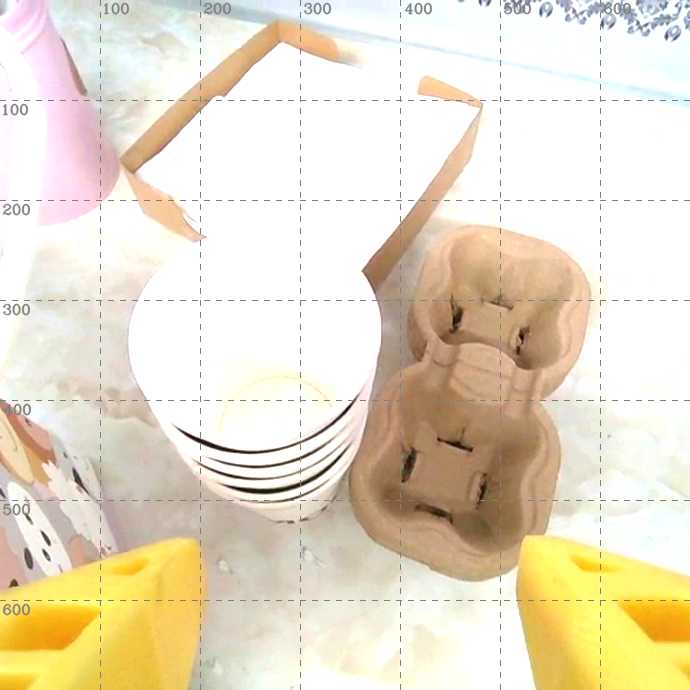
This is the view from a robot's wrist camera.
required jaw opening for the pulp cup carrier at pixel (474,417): 0.092 m.
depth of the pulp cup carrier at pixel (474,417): 0.325 m.
